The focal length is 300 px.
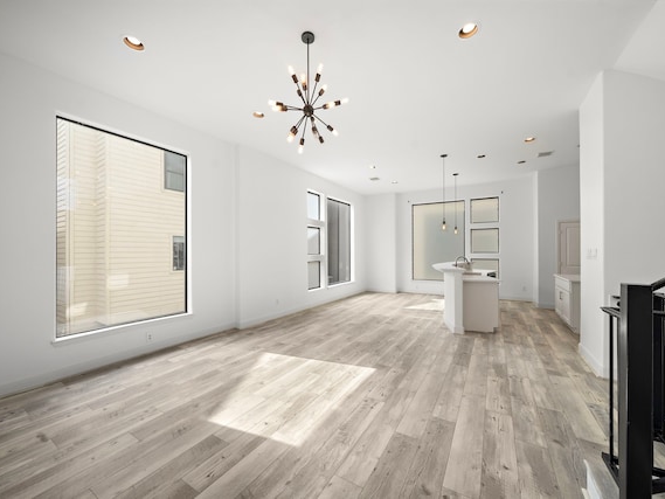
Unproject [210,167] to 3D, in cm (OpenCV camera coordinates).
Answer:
(-195, -132, 488)

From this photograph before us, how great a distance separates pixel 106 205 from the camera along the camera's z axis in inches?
149

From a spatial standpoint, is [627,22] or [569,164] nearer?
[627,22]

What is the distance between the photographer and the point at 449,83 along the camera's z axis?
10.7ft

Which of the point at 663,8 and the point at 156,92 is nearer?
the point at 663,8

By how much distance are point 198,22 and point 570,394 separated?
4.61 meters

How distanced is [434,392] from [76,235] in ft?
13.9

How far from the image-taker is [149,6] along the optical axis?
2313 millimetres

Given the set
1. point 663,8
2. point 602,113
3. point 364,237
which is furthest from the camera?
point 364,237

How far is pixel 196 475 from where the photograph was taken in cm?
184

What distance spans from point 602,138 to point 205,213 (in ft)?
16.9

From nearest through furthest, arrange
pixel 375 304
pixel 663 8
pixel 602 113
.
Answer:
pixel 663 8
pixel 602 113
pixel 375 304

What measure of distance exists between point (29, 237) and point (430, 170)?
670cm

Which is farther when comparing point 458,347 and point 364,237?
point 364,237

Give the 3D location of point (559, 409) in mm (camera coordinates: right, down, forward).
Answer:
(1921, 1354, 2450)

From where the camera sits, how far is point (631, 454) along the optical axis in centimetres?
119

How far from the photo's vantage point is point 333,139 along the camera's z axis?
4995 mm

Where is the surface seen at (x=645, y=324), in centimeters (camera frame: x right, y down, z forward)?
(128, 31, 117)

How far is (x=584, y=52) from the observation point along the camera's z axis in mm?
2699

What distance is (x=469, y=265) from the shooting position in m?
5.47

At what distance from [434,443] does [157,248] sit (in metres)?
4.12

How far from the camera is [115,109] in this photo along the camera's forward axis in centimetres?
373

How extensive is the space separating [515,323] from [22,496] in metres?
6.33
